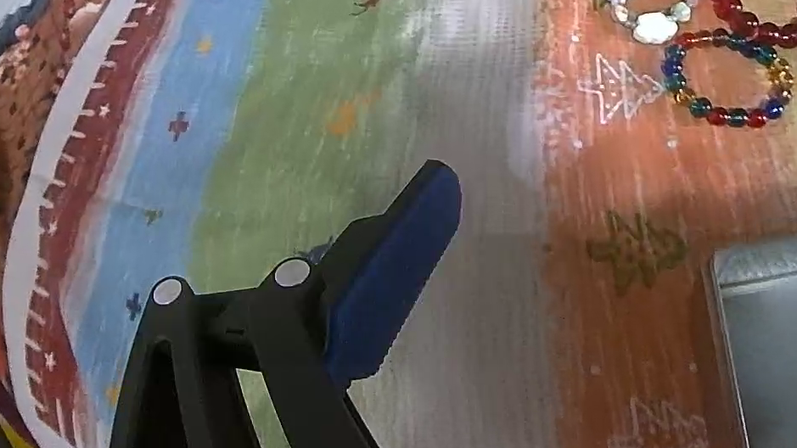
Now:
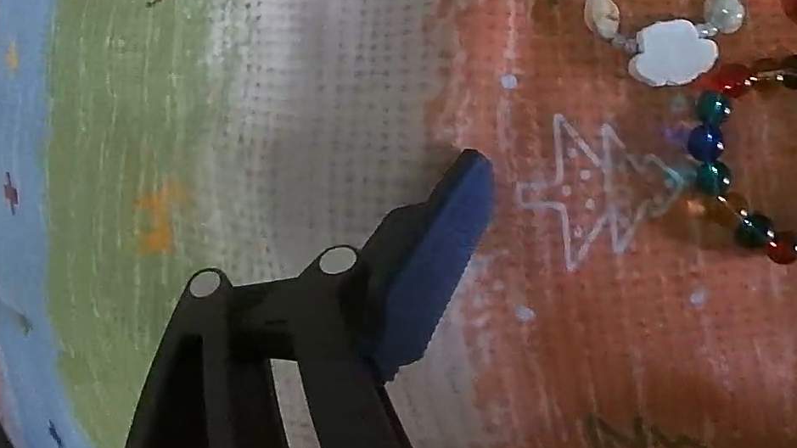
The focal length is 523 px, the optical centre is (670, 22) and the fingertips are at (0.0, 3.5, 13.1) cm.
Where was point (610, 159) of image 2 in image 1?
[624, 75]
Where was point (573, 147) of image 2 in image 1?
[605, 68]
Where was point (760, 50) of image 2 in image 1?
[701, 27]
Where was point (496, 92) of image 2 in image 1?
[569, 41]
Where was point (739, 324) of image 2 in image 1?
[697, 160]
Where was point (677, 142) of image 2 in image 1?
[659, 69]
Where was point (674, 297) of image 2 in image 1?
[659, 142]
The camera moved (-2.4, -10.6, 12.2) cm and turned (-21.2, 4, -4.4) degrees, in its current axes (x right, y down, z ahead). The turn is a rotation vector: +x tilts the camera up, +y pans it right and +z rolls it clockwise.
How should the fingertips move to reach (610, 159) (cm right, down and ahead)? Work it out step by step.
Same point in image 1: (624, 75)
Lens distortion: small
Corrected for the turn = (624, 75) rotated by (21.2, -4, 4.4) degrees = (588, -128)
Shift in y = -128 - 159 = -287 px
Pixels from centre = -128 - 22 = -150 px
Depth = (focal length × move down - pixels from centre × move ahead) / shift = (523 × (-10.6) - (-150) × 12.2) / (-287) = (-5543.8 - (-1830)) / (-287) = -3713.8 / (-287) = 12.9 cm
Right of the camera = (x - centre x) × depth / focal length = (610 - 670) × 12.9 / 523 = -1.5 cm
Down from the camera = (y - centre y) × depth / focal length = (159 - 22) × 12.9 / 523 = 3.4 cm
Offset = (right, down, depth) - fingertips = (-1.5, 3.4, 12.9) - (0.0, 3.5, 13.1) = (-1.5, -0.1, -0.2) cm
Would the fingertips close on that exact spot? yes
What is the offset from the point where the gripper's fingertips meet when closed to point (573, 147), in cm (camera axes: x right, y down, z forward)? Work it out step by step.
Same point in image 1: (605, 68)
Lens distortion: small
Corrected for the turn = (605, 68) rotated by (21.2, -4, 4.4) degrees = (568, -137)
Shift in y = -137 - 147 = -284 px
Pixels from centre = -137 - 22 = -159 px
Depth = (focal length × move down - pixels from centre × move ahead) / shift = (523 × (-10.6) - (-159) × 12.2) / (-284) = (-5543.8 - (-1939.8)) / (-284) = -3604 / (-284) = 12.7 cm
Right of the camera = (x - centre x) × depth / focal length = (573 - 670) × 12.7 / 523 = -2.4 cm
Down from the camera = (y - centre y) × depth / focal length = (147 - 22) × 12.7 / 523 = 3.0 cm
Offset = (right, down, depth) - fingertips = (-2.4, 3.0, 12.7) - (0.0, 3.5, 13.1) = (-2.4, -0.5, -0.4) cm
Would the fingertips close on that exact spot? maybe
